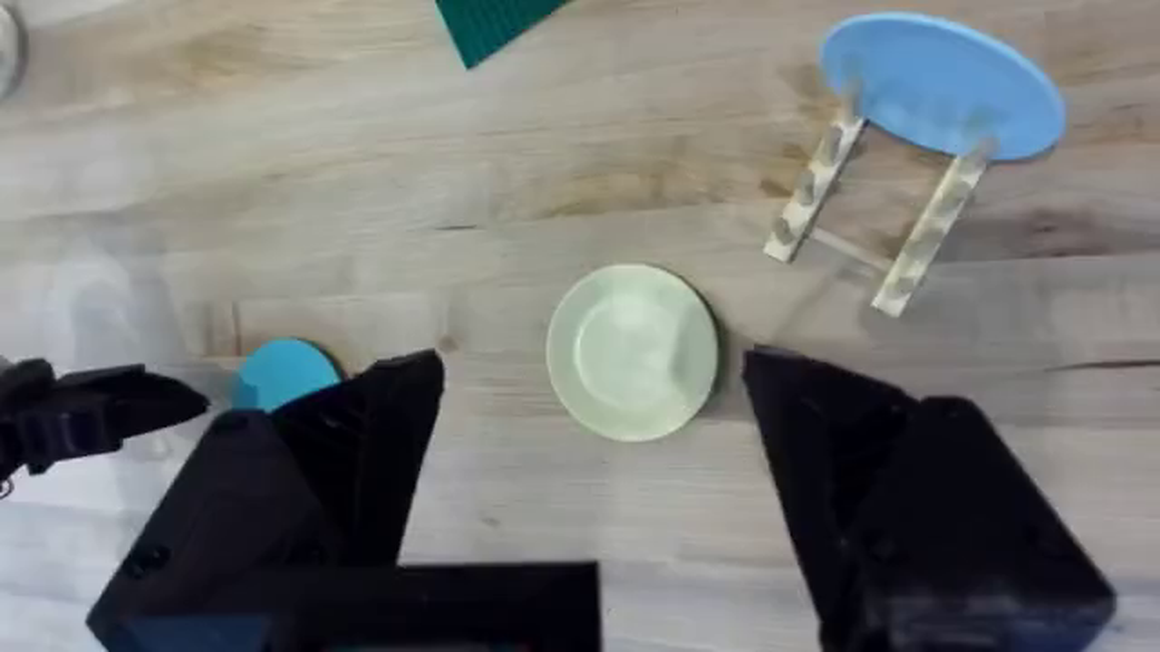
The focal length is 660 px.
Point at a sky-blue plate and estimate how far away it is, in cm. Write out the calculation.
Pixel: (956, 91)
Edges: (827, 40), (1061, 133)
Apparent size = √((1061 − 827)² + (133 − 40)²) = 252 px
Actual size ≈ 11.1 cm
Distance = focal length × actual size ÷ apparent size = 660 × 11.1 ÷ 252 = 29.1 cm
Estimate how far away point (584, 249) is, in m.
0.447
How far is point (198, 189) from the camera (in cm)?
56.6
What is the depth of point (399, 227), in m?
0.497
